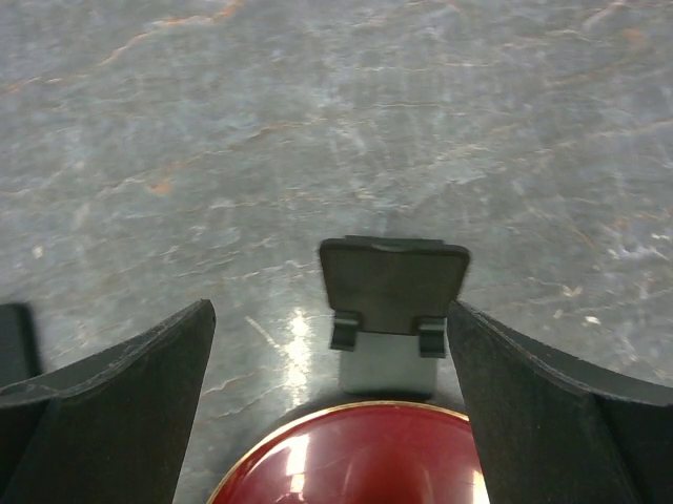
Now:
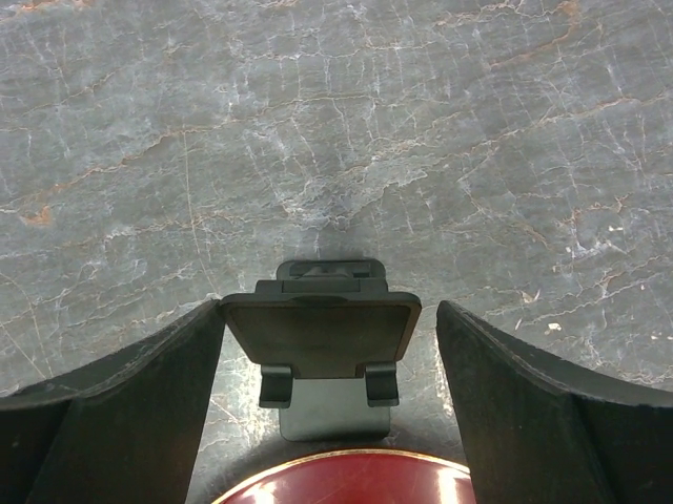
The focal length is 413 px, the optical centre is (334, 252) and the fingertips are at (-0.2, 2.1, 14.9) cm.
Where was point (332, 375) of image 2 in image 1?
[391, 329]
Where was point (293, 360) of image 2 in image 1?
[362, 307]
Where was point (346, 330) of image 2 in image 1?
[408, 277]
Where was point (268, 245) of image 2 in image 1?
[341, 224]
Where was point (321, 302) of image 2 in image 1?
[393, 250]
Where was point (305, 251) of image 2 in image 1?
[372, 232]
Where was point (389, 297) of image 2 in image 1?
[445, 250]
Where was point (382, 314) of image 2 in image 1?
[439, 264]
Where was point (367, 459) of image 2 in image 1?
[410, 415]
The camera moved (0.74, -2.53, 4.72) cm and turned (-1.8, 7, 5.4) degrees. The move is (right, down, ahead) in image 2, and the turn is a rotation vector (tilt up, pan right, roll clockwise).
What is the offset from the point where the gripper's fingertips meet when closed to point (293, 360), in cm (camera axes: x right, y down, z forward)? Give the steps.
Same point in image 1: (362, 307)
Lens distortion: small
Corrected for the turn = (362, 307) rotated by (1.8, -7, -5.4) degrees = (316, 293)
Shift in y = 293 - 360 = -67 px
Pixels from centre = 293 - 252 = 41 px
Depth = (focal length * move down - pixels from centre * move ahead) / shift = (413 * (-2.53) - 41 * 4.72) / (-67) = (-1044.89 - 193.52) / (-67) = -1238.41 / (-67) = 18.5 cm
Right of the camera = (x - centre x) * depth / focal length = (293 - 334) * 18.5 / 413 = -1.8 cm
Down from the camera = (y - centre y) * depth / focal length = (360 - 252) * 18.5 / 413 = 4.8 cm
From the fingertips = (right, down, depth) - fingertips = (-1.8, 4.8, 18.5) - (-0.2, 2.1, 14.9) = (-1.6, 2.7, 3.6) cm
Would the fingertips close on that exact spot? no
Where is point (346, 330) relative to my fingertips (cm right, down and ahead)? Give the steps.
Same point in image 1: (408, 277)
Lens distortion: small
Corrected for the turn = (408, 277) rotated by (1.8, -7, -5.4) degrees = (358, 259)
Shift in y = 259 - 330 = -71 px
Pixels from centre = 259 - 252 = 7 px
Depth = (focal length * move down - pixels from centre * move ahead) / shift = (413 * (-2.53) - 7 * 4.72) / (-71) = (-1044.89 - 33.04) / (-71) = -1077.93 / (-71) = 15.2 cm
Right of the camera = (x - centre x) * depth / focal length = (346 - 334) * 15.2 / 413 = 0.4 cm
Down from the camera = (y - centre y) * depth / focal length = (330 - 252) * 15.2 / 413 = 2.9 cm
From the fingertips = (right, down, depth) - fingertips = (0.4, 2.9, 15.2) - (-0.2, 2.1, 14.9) = (0.6, 0.8, 0.3) cm
Would the fingertips close on that exact spot? yes
